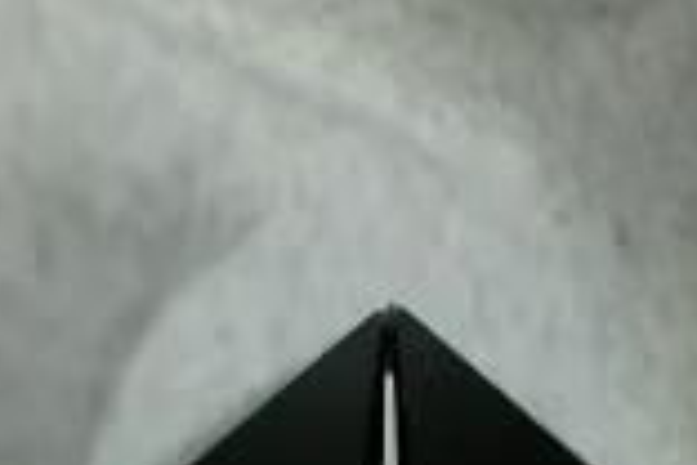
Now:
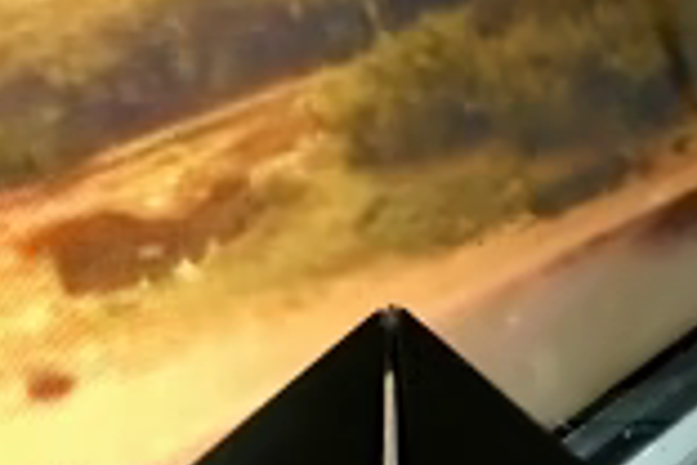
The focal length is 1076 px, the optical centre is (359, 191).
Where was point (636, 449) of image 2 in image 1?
out of view
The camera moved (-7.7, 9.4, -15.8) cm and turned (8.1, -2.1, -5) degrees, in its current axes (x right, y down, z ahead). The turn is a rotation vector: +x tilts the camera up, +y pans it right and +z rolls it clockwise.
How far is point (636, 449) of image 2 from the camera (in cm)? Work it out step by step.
Same point in image 1: out of view, so can't triangulate
Depth by eye ≈ 41.5 cm
